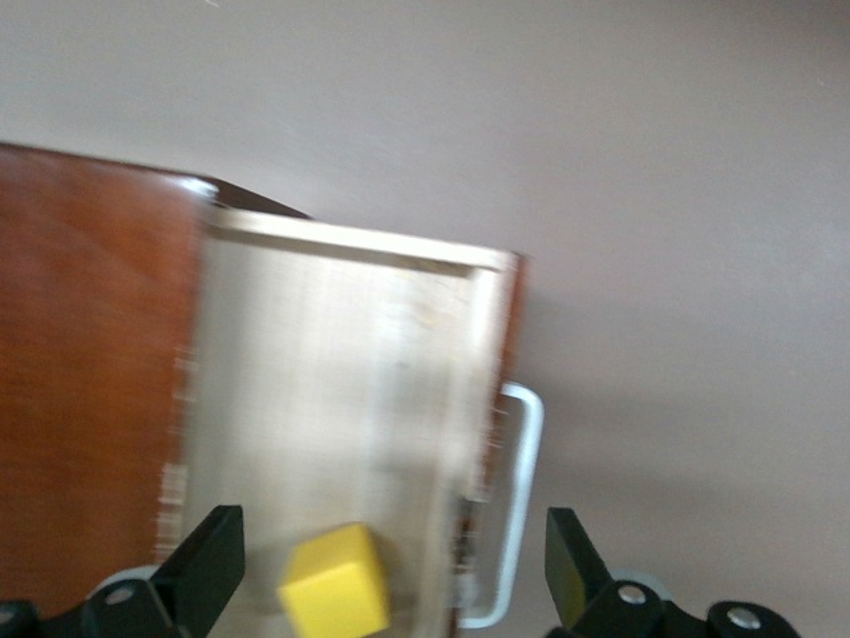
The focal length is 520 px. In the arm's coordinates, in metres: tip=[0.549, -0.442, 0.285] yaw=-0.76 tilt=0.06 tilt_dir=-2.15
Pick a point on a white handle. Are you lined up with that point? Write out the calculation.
White handle: at (521, 507)
Where the gripper would land: (410, 377)
Gap right in the picture ~ 0.070 m
Gap up in the picture ~ -0.080 m
Picture right, in the arm's axes = (cos(yaw), sin(yaw)) = (cos(-0.76), sin(-0.76)) = (0.725, -0.689)
Picture up, in the arm's axes = (-sin(yaw), cos(yaw)) = (0.689, 0.725)
Move = gap right * picture right + gap up * picture up = 0.070 * (0.725, -0.689) + (-0.080) * (0.689, 0.725) = (-0.004, -0.106) m
Target = tip + move = (0.549, -0.442) + (-0.004, -0.106) = (0.545, -0.548) m
Distance to move = sqrt((-0.004)**2 + (-0.106)**2) = 0.106 m
Lined up (within 0.02 m)? 0.106 >= 0.02, so no
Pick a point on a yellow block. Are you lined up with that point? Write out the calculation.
Yellow block: at (338, 582)
Where the gripper would land: (410, 377)
Gap right in the picture ~ -0.045 m
Gap up in the picture ~ -0.115 m
Picture right, in the arm's axes = (cos(yaw), sin(yaw)) = (cos(-0.76), sin(-0.76)) = (0.725, -0.689)
Picture up, in the arm's axes = (-sin(yaw), cos(yaw)) = (0.689, 0.725)
Move = gap right * picture right + gap up * picture up = -0.045 * (0.725, -0.689) + (-0.115) * (0.689, 0.725) = (-0.112, -0.052) m
Target = tip + move = (0.549, -0.442) + (-0.112, -0.052) = (0.437, -0.494) m
Distance to move = sqrt((-0.112)**2 + (-0.052)**2) = 0.123 m
Lined up (within 0.02 m)? 0.123 >= 0.02, so no
